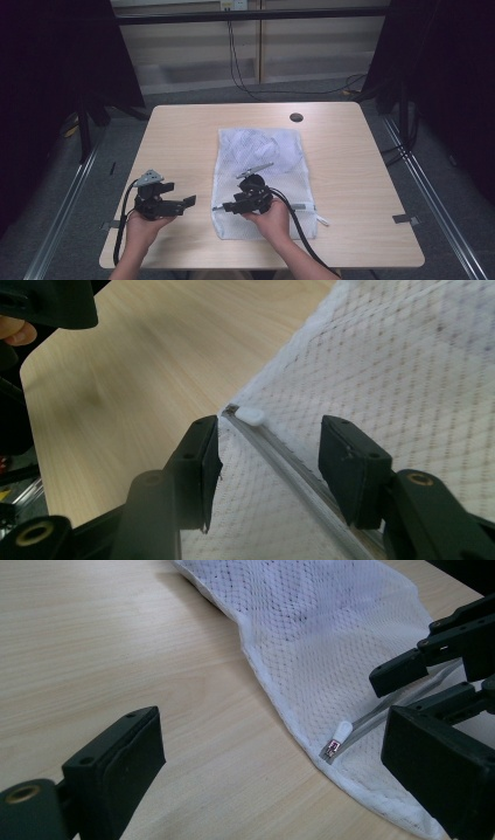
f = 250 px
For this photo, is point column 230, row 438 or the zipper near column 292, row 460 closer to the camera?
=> the zipper near column 292, row 460
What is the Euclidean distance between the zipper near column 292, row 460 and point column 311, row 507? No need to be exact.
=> 3cm
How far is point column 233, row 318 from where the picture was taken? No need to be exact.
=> 20cm
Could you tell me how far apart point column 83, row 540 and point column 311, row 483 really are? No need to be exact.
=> 10cm
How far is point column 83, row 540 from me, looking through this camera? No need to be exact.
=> 6cm
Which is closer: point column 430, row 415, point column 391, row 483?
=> point column 391, row 483
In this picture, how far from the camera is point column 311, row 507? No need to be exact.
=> 12cm
